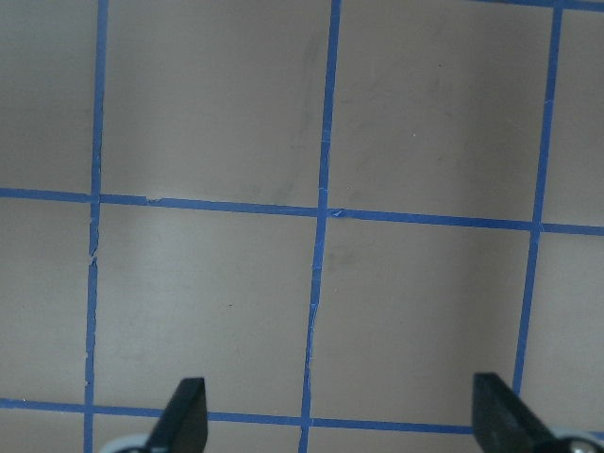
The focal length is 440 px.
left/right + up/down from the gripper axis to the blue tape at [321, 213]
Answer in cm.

Right: 0.4 centimeters / up: 4.1 centimeters.

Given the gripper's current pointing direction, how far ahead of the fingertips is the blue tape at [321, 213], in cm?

About 31.7 centimeters.

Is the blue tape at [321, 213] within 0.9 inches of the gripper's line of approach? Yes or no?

No.

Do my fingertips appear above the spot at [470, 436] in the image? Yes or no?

Yes.

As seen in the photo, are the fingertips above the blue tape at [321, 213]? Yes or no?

No.

